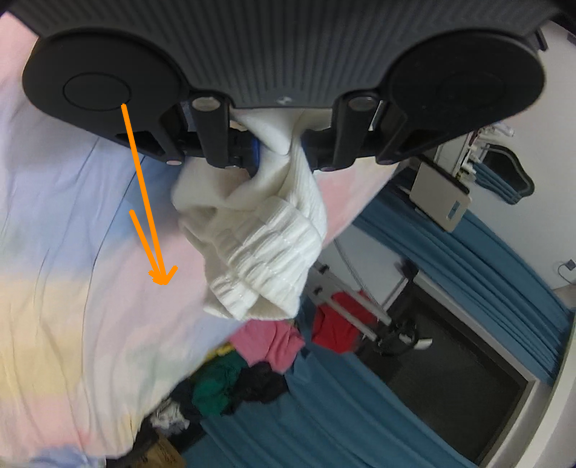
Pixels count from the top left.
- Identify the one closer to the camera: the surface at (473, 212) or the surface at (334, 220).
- The surface at (334, 220).
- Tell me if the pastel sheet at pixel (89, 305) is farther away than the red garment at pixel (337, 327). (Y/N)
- N.
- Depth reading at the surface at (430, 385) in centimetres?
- 142 centimeters.
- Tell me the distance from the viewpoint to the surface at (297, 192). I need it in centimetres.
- 11 centimeters.
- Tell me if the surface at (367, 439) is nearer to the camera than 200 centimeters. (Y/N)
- Y.
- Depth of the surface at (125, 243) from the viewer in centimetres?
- 29 centimeters.
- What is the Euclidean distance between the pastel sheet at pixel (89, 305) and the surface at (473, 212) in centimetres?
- 246 centimeters.
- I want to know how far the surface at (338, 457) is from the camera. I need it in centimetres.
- 116 centimeters.
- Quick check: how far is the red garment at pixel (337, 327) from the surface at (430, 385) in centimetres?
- 91 centimeters.
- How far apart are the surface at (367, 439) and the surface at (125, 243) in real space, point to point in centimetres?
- 163 centimeters.
